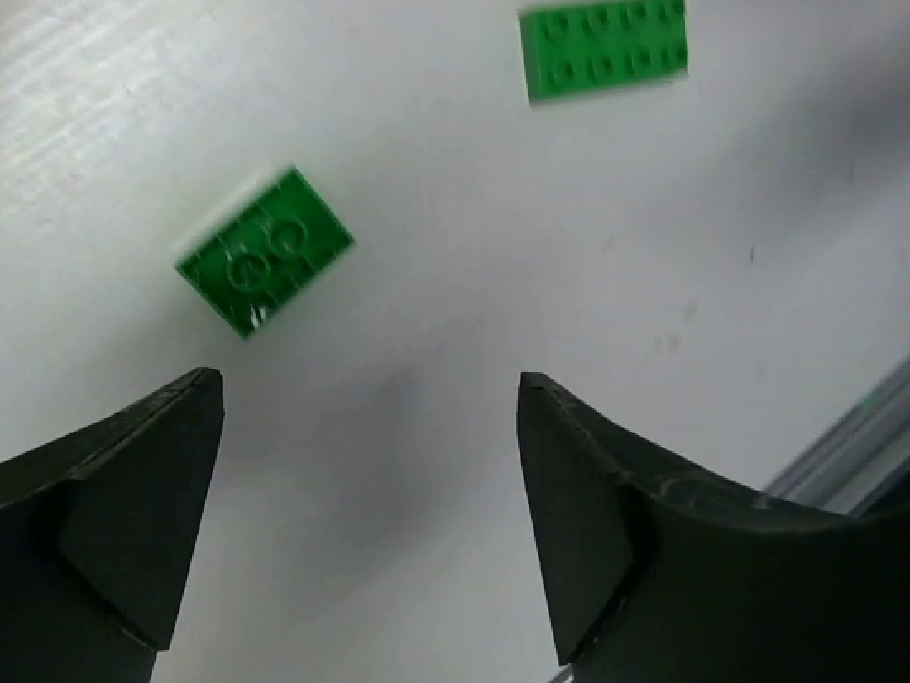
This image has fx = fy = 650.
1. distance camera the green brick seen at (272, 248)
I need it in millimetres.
202 mm
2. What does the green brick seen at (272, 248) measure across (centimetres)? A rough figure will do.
3 cm
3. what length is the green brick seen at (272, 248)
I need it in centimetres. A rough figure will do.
5 cm
